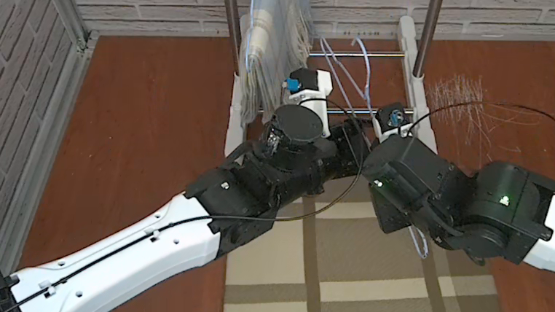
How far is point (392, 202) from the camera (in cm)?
53.3
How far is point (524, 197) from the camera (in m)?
0.476
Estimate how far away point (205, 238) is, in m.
0.511
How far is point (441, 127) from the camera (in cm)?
107.0
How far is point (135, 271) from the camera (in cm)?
46.9
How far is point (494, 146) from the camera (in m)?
1.053
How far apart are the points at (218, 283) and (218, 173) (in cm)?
37.7
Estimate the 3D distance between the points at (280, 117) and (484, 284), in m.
0.528
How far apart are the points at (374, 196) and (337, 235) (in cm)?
31.5
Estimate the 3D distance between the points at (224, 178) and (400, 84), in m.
0.659
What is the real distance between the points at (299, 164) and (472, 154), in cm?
58.5
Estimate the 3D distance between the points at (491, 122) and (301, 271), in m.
0.502
